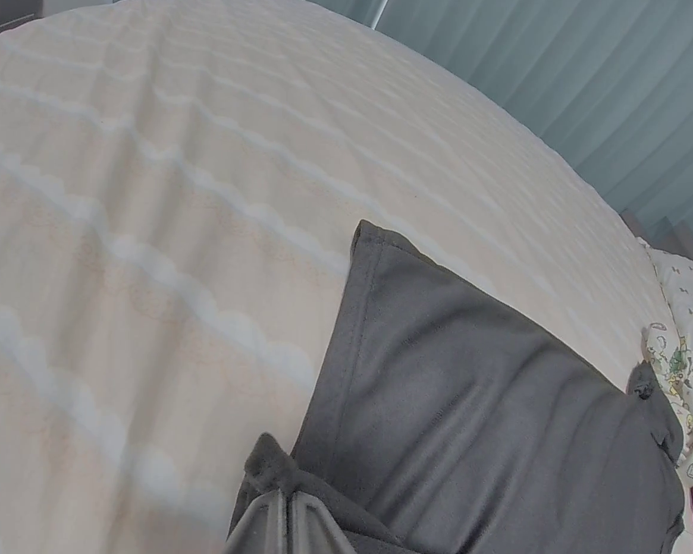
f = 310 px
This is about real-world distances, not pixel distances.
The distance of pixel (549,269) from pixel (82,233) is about 45 centimeters.
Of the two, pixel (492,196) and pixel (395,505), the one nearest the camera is pixel (395,505).
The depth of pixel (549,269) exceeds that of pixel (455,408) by 19 centimeters.
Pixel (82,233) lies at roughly 13 centimeters from the camera.
